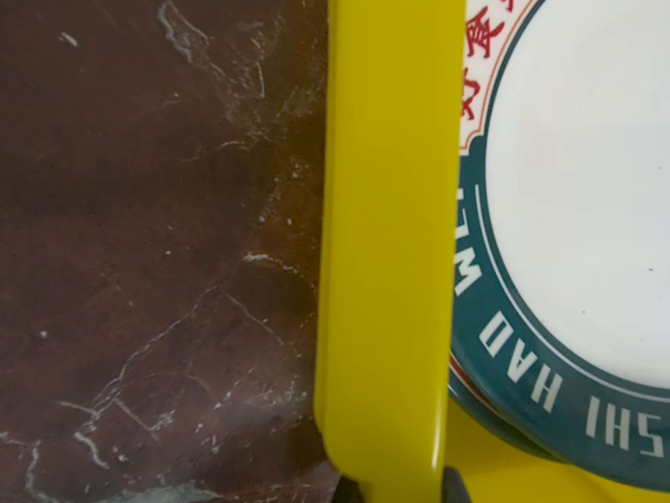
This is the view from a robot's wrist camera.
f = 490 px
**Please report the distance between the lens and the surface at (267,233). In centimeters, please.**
16.9 centimetres

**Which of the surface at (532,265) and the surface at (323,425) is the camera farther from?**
the surface at (532,265)

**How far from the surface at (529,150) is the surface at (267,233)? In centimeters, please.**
9.0 centimetres

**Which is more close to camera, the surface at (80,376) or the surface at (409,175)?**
the surface at (409,175)

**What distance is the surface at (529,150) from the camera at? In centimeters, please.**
15.1 centimetres

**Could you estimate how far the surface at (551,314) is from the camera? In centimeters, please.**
15.9 centimetres

